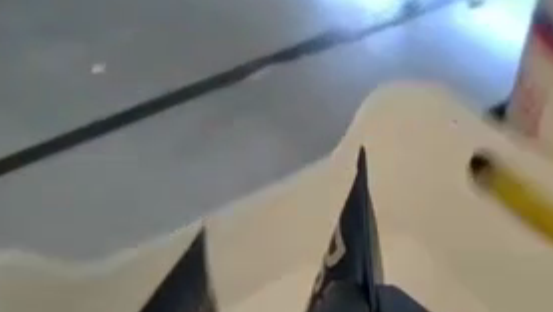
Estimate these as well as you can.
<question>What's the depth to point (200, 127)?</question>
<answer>171.1 cm</answer>
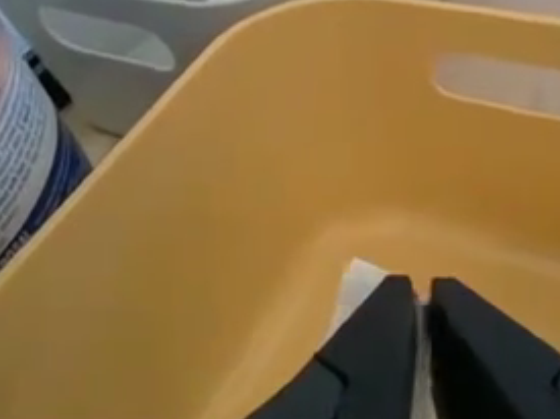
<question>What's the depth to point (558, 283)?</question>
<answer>18.8 cm</answer>
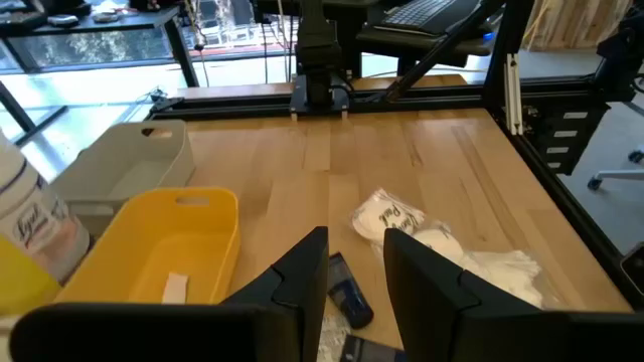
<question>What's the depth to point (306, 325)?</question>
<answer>6.5 cm</answer>
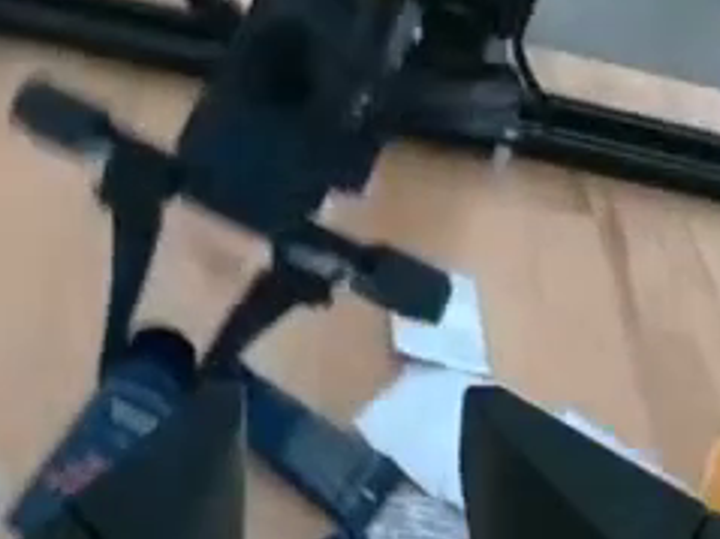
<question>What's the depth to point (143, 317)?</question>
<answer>51.8 cm</answer>
